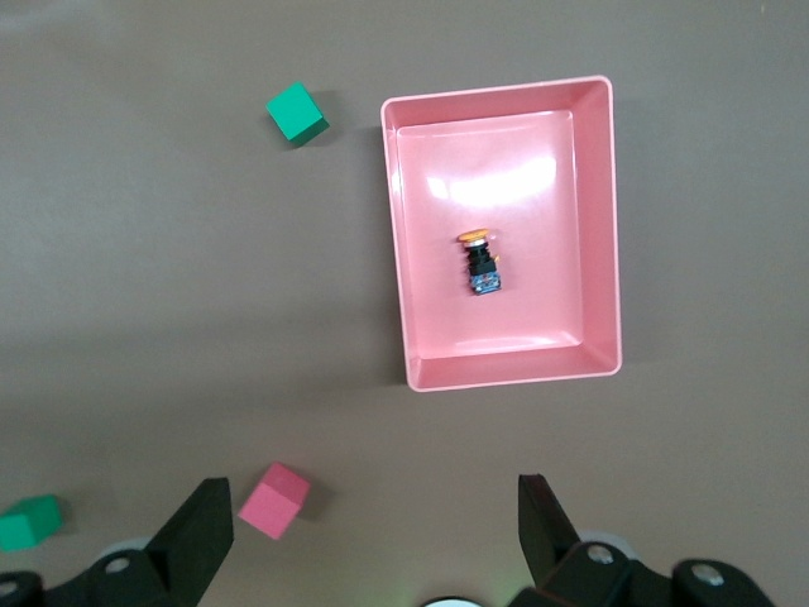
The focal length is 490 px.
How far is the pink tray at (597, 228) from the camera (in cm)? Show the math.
Real span ≈ 32.4 cm
Edges: (495, 89), (523, 383)
Apparent span = √((523 - 495)² + (383 - 89)²) = 295 px
Distance from the camera = focal length × real span / apparent span = 490 × 32.4 / 295 = 53.8 cm
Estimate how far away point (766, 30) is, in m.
0.57
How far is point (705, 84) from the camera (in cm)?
58.4
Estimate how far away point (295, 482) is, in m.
0.67
